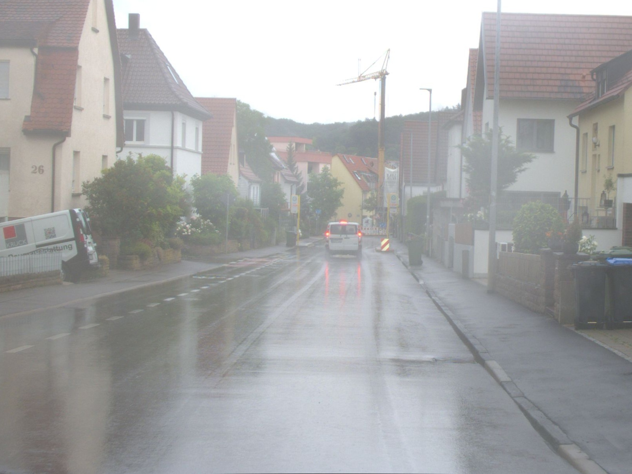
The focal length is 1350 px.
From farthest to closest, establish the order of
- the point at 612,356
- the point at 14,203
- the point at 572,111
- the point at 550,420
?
the point at 572,111
the point at 14,203
the point at 612,356
the point at 550,420

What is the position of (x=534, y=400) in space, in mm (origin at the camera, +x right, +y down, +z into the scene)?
(1907, 1414, 11800)

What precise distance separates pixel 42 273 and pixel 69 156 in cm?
1352

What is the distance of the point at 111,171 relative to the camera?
48274 mm

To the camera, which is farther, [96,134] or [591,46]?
[591,46]

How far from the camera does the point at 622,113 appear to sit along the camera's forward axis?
142ft

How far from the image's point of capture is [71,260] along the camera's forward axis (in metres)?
32.3

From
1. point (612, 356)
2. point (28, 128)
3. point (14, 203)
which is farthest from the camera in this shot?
point (28, 128)

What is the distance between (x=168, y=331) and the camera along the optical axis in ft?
144

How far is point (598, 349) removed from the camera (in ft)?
50.9

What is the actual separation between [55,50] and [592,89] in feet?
74.0

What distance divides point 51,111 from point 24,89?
44.3 inches

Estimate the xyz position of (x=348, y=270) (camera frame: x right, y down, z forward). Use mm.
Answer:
(1601, 1642, 67444)

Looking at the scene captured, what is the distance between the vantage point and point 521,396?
39.8 feet

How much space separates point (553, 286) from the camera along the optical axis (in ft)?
72.5

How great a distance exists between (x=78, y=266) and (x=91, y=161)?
10672 mm

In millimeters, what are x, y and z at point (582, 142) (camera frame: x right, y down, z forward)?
(10838, -3822, 55055)

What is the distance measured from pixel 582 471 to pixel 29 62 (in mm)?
36242

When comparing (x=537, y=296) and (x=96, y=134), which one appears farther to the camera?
(x=96, y=134)

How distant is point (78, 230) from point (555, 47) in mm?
27839

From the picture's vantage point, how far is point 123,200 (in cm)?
4420

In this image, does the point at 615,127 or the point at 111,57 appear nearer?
the point at 615,127

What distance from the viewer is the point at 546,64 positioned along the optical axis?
55.7 metres
